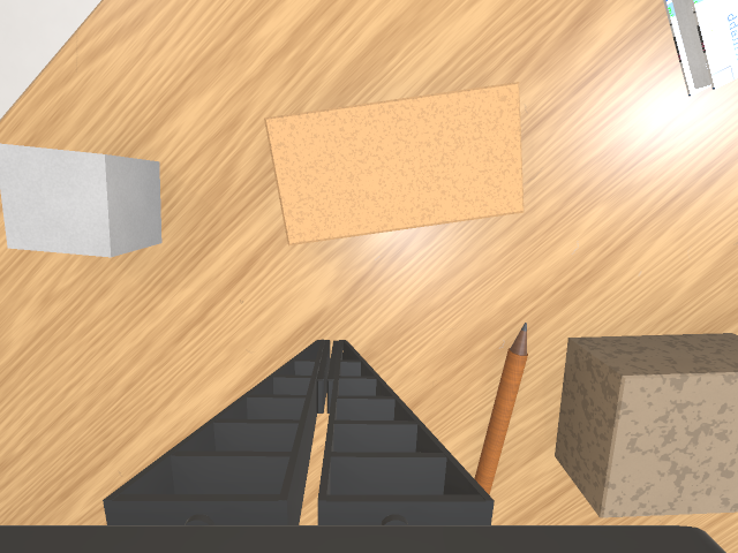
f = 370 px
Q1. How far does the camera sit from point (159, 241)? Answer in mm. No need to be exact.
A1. around 148 mm

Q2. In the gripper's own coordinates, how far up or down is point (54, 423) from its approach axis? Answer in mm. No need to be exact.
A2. 37 mm down

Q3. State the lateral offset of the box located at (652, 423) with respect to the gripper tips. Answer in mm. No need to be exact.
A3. 118 mm to the right

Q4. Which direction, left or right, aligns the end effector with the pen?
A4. right

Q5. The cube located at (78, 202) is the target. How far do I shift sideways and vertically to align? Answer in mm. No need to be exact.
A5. 75 mm to the left, 63 mm up

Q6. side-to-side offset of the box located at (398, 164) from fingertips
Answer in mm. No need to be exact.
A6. 25 mm to the right

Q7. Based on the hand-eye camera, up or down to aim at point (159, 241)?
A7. up

